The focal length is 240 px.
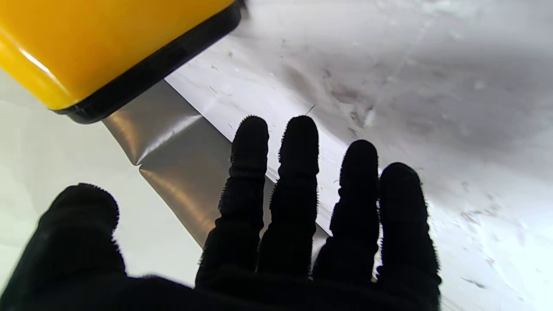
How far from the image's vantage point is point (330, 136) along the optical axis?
0.577 ft

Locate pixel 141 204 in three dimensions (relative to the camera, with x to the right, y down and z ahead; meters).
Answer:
(-0.265, 0.089, 0.468)

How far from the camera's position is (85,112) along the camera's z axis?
0.352ft

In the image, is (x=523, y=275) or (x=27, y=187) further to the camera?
(x=27, y=187)

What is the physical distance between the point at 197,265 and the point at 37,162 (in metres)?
0.408

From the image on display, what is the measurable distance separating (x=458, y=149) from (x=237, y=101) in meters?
0.229

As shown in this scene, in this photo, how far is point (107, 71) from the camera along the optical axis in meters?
0.103

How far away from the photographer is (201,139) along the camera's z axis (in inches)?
20.83

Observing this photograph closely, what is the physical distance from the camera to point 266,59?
0.166 metres

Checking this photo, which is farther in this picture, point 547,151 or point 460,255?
point 460,255

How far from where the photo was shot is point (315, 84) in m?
0.144

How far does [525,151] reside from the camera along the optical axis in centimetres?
8.1

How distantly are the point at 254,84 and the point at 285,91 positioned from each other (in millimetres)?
44

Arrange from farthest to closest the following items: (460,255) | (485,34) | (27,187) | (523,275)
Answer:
1. (27,187)
2. (460,255)
3. (523,275)
4. (485,34)

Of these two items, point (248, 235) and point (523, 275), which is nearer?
point (248, 235)

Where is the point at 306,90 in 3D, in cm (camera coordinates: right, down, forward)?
(2.1, -4.6, 15.5)

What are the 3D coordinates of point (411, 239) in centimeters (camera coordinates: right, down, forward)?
(5.6, 3.3, 9.6)

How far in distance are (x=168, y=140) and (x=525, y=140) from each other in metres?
0.550

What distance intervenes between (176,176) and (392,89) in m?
0.467

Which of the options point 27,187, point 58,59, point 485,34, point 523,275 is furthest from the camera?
point 27,187

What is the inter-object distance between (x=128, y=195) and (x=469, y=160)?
53.5 centimetres

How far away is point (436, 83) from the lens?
88mm

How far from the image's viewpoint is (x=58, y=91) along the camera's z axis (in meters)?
0.097
